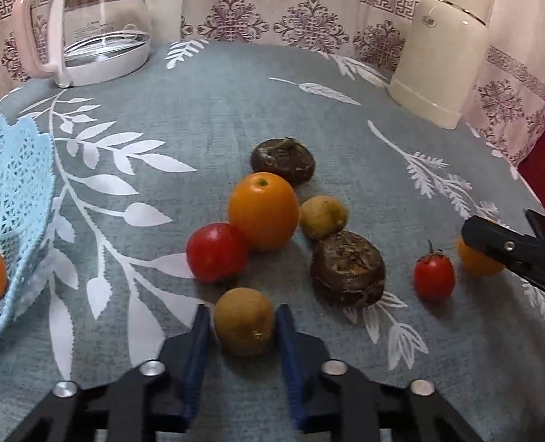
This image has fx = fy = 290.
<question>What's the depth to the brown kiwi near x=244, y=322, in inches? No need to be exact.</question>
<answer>4 in or so.</answer>
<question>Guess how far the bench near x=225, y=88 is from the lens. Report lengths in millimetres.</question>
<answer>It's 286 mm away.</answer>
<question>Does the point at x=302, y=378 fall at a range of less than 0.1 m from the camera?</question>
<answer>yes</answer>
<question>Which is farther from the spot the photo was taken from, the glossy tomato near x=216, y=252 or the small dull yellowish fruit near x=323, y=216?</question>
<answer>The small dull yellowish fruit, I'd say.</answer>
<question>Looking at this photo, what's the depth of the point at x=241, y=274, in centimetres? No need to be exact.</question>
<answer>14 cm from the camera.</answer>
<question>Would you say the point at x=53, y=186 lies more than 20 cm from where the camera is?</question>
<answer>no</answer>
